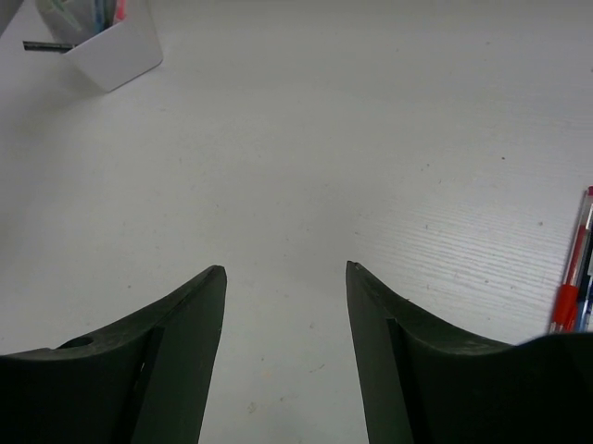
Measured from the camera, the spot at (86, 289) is 0.385 meters away.
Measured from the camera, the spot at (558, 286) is 0.271 meters away.
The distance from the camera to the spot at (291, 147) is 0.375 meters.
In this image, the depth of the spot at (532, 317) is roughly 0.269 meters.
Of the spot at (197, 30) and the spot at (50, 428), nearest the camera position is the spot at (50, 428).
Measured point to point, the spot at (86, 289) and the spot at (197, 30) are 0.348 meters apart.
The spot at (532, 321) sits 0.268 meters from the camera.
